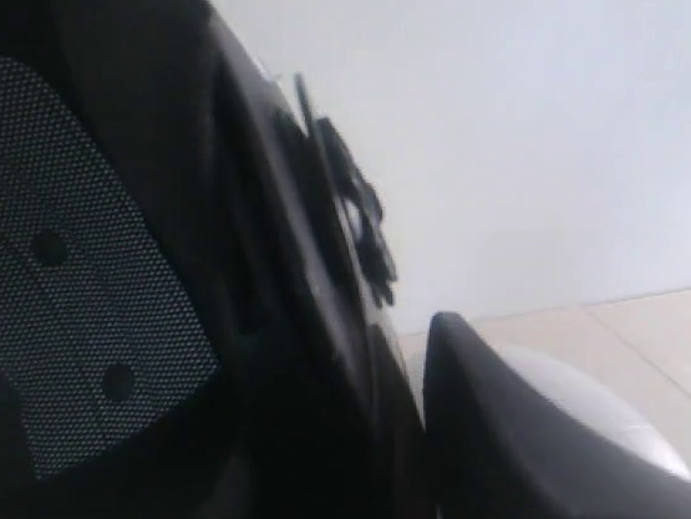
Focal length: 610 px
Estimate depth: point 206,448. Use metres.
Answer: 0.070 m
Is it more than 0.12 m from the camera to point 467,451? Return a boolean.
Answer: False
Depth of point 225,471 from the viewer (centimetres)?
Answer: 6.5 cm
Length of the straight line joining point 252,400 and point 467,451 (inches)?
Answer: 1.2 in
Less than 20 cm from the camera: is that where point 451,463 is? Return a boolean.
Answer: True
